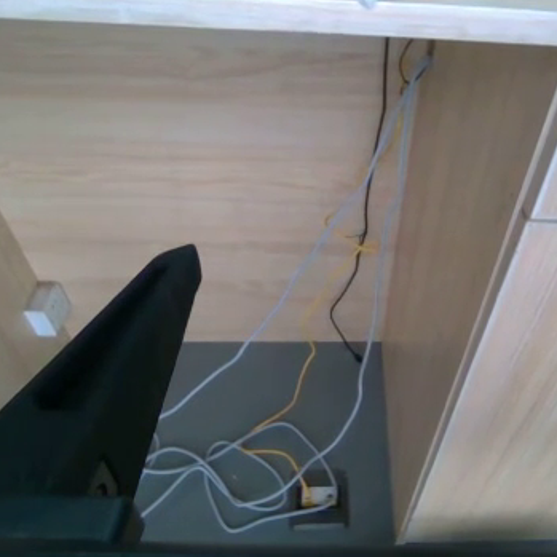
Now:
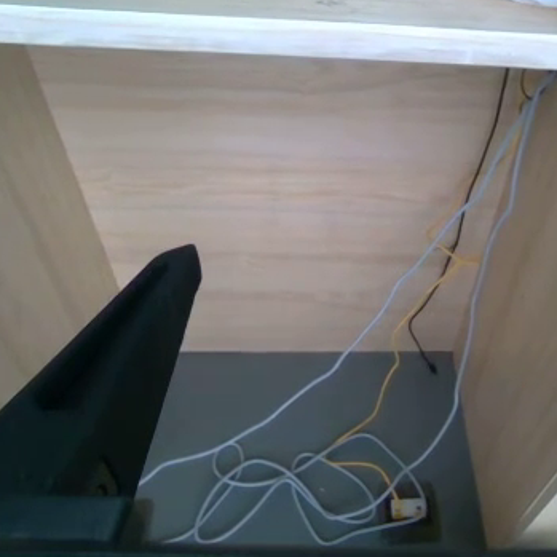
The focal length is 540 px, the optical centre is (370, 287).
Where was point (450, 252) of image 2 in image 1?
[360, 240]
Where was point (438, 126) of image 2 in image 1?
[328, 112]
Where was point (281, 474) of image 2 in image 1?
[194, 462]
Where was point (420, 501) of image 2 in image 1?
[331, 489]
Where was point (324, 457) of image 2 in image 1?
[239, 445]
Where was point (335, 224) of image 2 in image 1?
[242, 211]
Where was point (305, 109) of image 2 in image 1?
[192, 95]
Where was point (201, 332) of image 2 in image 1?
hidden
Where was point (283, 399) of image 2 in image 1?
[205, 388]
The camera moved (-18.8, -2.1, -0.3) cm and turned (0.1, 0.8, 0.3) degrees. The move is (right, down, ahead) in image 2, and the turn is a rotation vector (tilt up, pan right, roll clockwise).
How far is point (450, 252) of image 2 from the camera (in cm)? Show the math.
Same point in image 1: (360, 240)
Lens distortion: small
Corrected for the turn = (360, 240) rotated by (-0.1, -0.8, -0.3) degrees = (352, 241)
Parallax in x = 352 - 450 = -98 px
Pixels from centre = 352 - 370 = -18 px
Depth = (focal length × move right - pixels from centre × move ahead) / parallax = (540 × (-18.8) - (-18) × (-0.3)) / (-98) = (-10152 - 5.4) / (-98) = -10157.4 / (-98) = 103.6 cm
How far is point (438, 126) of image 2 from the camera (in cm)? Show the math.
Same point in image 1: (328, 112)
Lens distortion: small
Corrected for the turn = (328, 112) rotated by (-0.1, -0.8, -0.3) degrees = (320, 113)
Parallax in x = 320 - 438 = -118 px
Pixels from centre = 320 - 370 = -50 px
Depth = (focal length × move right - pixels from centre × move ahead) / parallax = (540 × (-18.8) - (-50) × (-0.3)) / (-118) = (-10152 - 15) / (-118) = -10167 / (-118) = 86.2 cm
